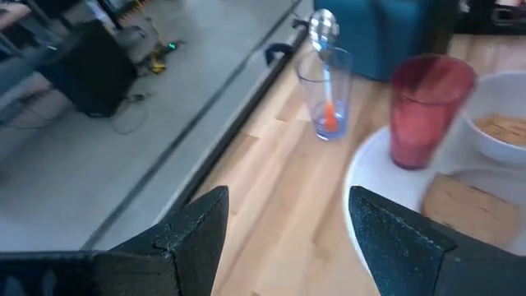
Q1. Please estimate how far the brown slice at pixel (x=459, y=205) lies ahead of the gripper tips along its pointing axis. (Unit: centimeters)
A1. About 21 cm along the axis.

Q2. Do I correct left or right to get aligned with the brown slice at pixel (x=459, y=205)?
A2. My answer: right.

